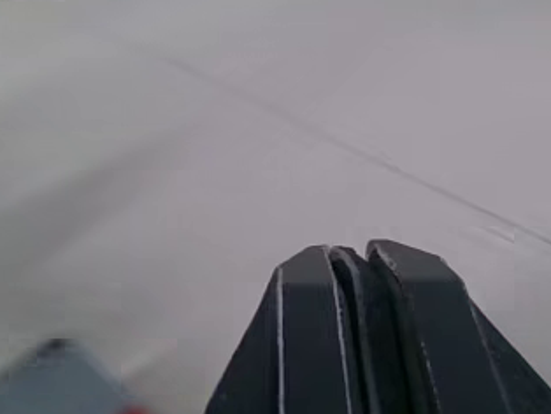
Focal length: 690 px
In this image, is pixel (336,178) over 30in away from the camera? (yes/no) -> no
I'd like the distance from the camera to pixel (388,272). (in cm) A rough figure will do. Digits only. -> 8
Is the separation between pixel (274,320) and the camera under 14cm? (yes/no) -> yes
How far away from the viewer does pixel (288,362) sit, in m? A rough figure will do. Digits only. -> 0.07
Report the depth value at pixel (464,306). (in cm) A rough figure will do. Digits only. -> 7
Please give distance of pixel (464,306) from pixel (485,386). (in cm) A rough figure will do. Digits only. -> 1
